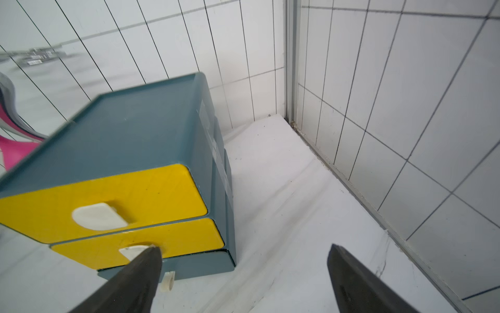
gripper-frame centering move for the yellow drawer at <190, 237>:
left by 6.5 centimeters and down by 8.3 centimeters
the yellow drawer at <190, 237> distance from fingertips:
13.3 centimeters
